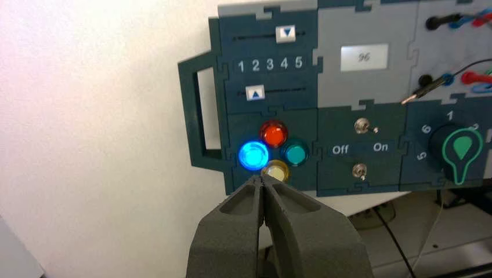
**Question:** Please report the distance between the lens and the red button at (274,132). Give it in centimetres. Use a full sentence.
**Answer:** Seen from the camera, the red button at (274,132) lies at a depth of 27.4 cm.

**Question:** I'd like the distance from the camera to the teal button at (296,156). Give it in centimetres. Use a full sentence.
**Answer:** The teal button at (296,156) appears at a camera distance of 28.2 cm.

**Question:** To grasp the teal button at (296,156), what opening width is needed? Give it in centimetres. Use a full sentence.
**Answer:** The physical width of the teal button at (296,156) comes out to 2.2 cm.

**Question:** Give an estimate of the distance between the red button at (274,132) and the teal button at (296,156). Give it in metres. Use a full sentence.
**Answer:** The red button at (274,132) and the teal button at (296,156) sit about 0.037 m from each other.

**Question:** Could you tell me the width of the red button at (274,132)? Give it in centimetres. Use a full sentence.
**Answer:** The red button at (274,132) is roughly 3.1 cm across.

